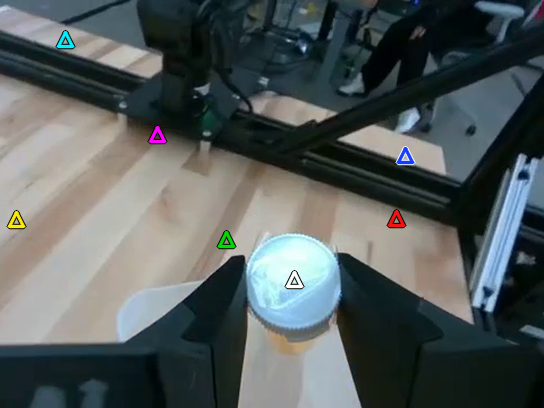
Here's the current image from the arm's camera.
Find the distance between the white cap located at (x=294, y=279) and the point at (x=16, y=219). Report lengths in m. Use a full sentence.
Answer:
A straight line from the white cap located at (x=294, y=279) to the point at (x=16, y=219) would be 0.306 m long.
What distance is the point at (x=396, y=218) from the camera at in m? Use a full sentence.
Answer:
The photo places the point at (x=396, y=218) at a depth of 0.426 m.
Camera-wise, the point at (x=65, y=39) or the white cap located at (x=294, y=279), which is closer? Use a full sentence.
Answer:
The point at (x=65, y=39) and the white cap located at (x=294, y=279) differ in depth, and the closer of them is the white cap located at (x=294, y=279).
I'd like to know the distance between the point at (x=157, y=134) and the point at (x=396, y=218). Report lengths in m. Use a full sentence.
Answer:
The real-world distance between the point at (x=157, y=134) and the point at (x=396, y=218) is approximately 0.298 m.
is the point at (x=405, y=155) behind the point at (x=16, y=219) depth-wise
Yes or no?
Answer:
yes
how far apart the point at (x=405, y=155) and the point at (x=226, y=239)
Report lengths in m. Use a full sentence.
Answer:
In the real scene, the point at (x=405, y=155) and the point at (x=226, y=239) are separated by 0.324 m, point to point.
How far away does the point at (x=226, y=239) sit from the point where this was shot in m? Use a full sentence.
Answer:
The distance between the lens and the point at (x=226, y=239) is 0.341 m.
